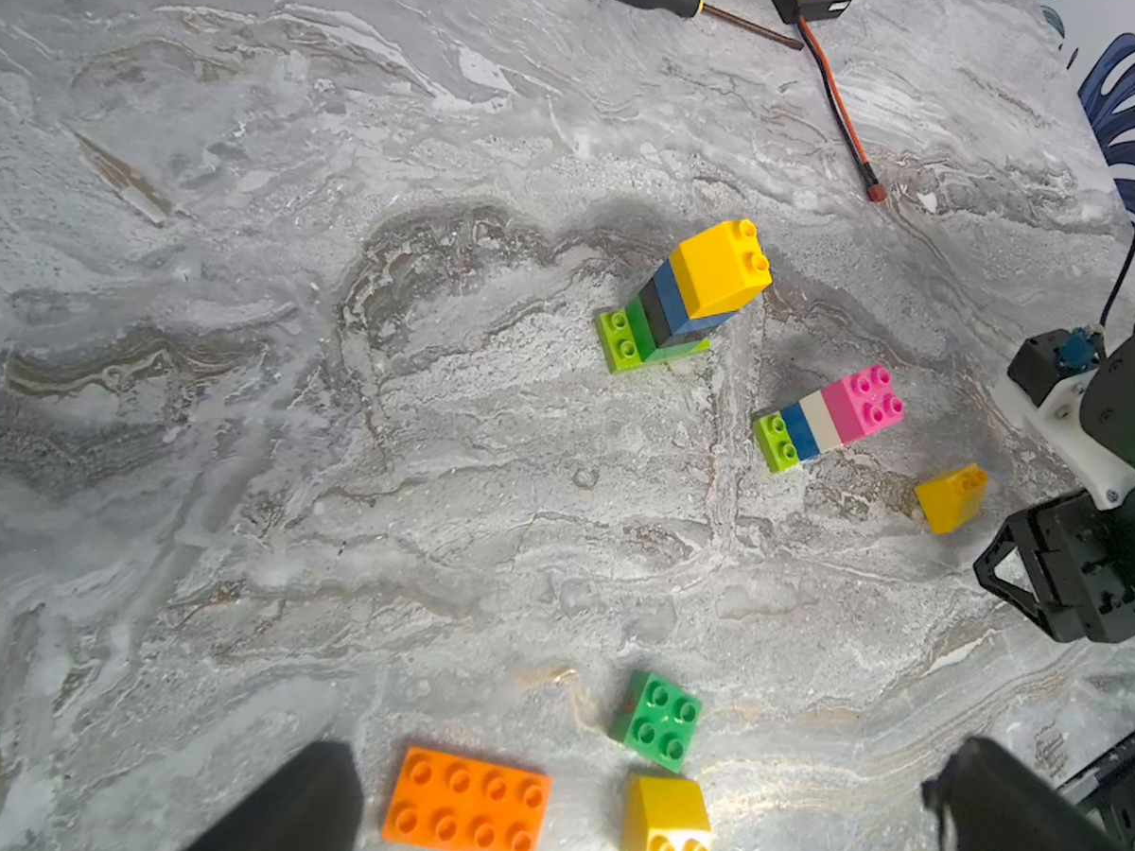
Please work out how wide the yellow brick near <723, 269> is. 41 mm
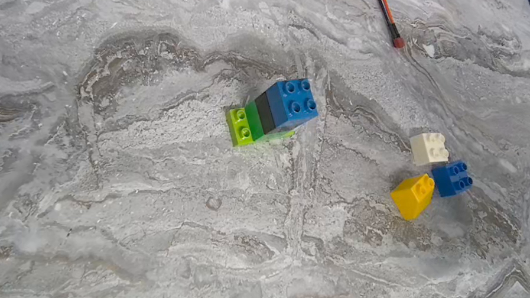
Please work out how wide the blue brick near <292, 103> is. 37 mm
